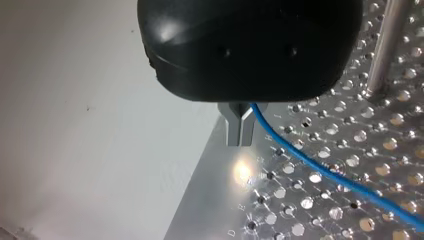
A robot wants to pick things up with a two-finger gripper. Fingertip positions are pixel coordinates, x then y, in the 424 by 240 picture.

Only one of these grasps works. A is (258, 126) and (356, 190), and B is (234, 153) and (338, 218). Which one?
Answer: A

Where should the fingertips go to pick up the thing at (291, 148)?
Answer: [[256, 129], [357, 189]]

